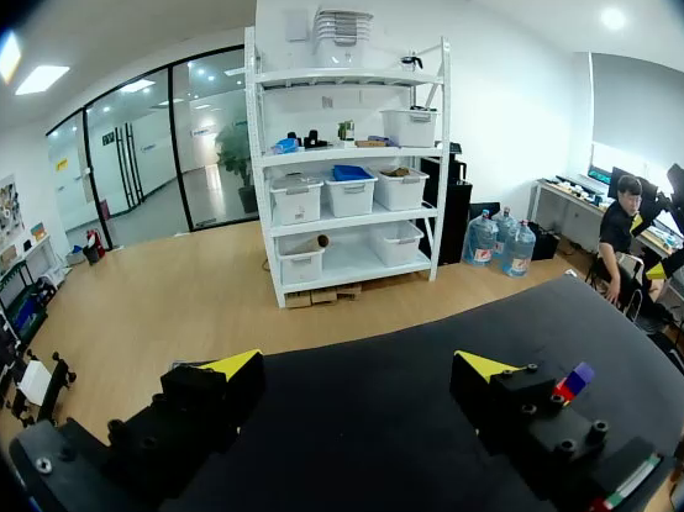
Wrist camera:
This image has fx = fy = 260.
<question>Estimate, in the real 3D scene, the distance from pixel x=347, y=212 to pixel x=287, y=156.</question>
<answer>about 1.6 ft</answer>
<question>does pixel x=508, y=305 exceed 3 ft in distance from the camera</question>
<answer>no</answer>
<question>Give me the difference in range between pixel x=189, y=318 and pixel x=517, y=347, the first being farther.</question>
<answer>about 3.7 ft</answer>
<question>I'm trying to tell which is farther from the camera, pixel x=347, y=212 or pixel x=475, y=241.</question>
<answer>pixel x=475, y=241</answer>
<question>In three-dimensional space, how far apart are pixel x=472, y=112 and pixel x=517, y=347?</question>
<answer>about 6.6 ft</answer>
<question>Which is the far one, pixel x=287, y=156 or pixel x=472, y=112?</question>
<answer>pixel x=472, y=112</answer>
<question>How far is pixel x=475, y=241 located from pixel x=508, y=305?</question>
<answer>about 4.9 ft</answer>
